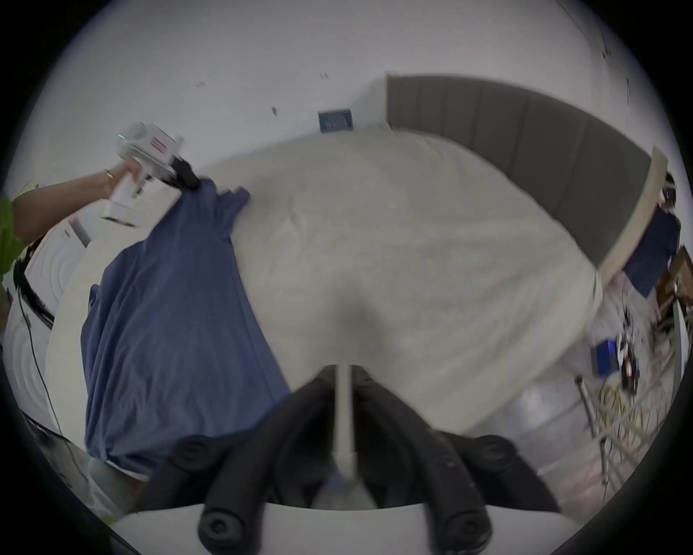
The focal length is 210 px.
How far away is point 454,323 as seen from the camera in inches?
7.50

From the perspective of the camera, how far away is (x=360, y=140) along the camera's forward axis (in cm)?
58.5

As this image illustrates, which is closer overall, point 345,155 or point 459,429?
point 459,429

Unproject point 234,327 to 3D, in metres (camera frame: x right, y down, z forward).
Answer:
(-0.126, 0.056, 0.205)

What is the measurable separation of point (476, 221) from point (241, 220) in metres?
0.401

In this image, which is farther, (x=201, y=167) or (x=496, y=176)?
(x=201, y=167)

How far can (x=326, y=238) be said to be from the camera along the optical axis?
0.279m

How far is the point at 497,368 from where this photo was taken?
155 millimetres

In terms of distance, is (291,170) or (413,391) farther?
(291,170)

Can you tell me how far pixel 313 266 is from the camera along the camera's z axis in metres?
0.250

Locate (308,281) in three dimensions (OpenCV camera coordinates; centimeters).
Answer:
(-4.5, 0.4, 23.8)

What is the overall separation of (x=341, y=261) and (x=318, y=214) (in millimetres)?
108

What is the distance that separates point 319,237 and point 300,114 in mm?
942

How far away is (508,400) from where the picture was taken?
133mm

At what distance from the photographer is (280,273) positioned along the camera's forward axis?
247mm

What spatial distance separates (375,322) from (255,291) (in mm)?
146

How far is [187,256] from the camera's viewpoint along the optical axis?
0.916 feet

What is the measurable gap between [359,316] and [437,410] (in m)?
0.119

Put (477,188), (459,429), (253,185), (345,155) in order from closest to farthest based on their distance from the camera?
(459,429)
(477,188)
(253,185)
(345,155)

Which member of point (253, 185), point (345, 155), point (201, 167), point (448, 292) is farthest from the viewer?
point (201, 167)

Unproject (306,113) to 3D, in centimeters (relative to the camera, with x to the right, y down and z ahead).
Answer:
(-20.3, -82.8, 80.3)

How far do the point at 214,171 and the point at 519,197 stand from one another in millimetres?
909

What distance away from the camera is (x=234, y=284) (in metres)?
0.242
